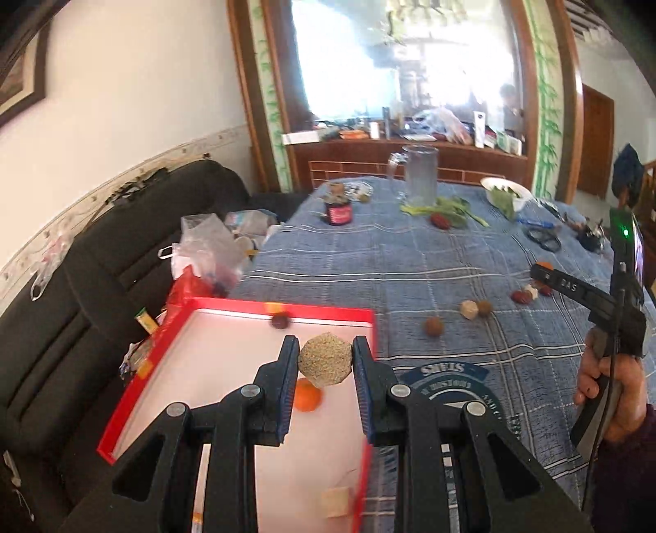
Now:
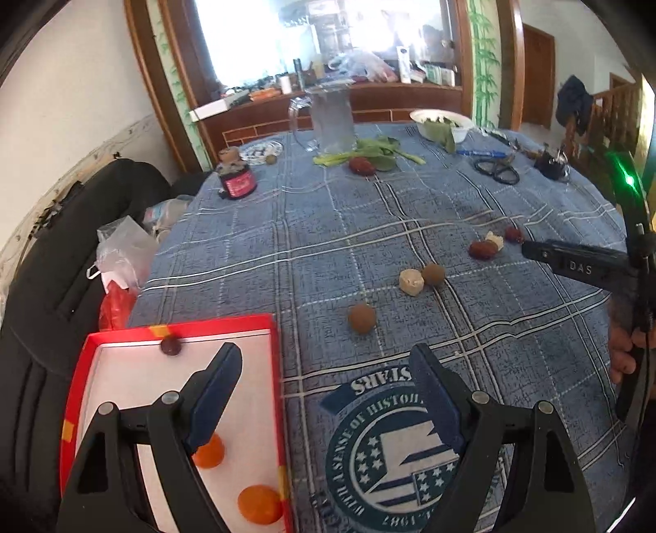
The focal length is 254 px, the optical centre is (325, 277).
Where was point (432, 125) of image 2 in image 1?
[498, 193]
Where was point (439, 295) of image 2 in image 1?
[487, 322]
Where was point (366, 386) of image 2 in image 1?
[431, 371]
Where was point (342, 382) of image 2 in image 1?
[415, 365]
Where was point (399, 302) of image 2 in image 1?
[459, 322]
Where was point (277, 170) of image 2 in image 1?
[370, 209]
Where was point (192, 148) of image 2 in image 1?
[275, 168]
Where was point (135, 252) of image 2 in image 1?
[218, 248]
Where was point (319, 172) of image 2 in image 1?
[405, 218]
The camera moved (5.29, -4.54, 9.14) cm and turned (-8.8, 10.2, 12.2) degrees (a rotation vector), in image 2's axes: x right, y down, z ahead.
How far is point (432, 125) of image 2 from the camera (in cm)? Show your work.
Match in image 1: (498, 193)
Lens distortion: too large to triangulate
Depth ≈ 41.9 cm
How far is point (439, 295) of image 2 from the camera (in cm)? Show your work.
Match in image 1: (487, 322)
Lens distortion: too large to triangulate
Depth ≈ 22.7 cm
